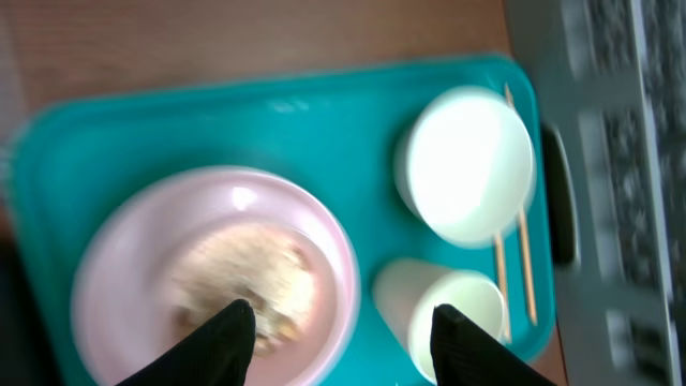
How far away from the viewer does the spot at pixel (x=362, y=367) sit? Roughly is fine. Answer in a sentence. Measured from the camera, the spot at pixel (x=362, y=367) is 0.31m away.
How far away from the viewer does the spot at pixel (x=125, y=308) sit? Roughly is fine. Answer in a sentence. Measured from the camera, the spot at pixel (x=125, y=308) is 0.23m away.
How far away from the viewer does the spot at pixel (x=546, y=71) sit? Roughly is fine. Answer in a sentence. Measured from the camera, the spot at pixel (x=546, y=71) is 0.32m away.
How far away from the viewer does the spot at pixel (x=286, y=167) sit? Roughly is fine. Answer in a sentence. Measured from the camera, the spot at pixel (x=286, y=167) is 0.27m away.
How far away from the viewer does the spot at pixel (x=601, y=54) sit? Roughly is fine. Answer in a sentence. Measured from the camera, the spot at pixel (x=601, y=54) is 0.27m away.
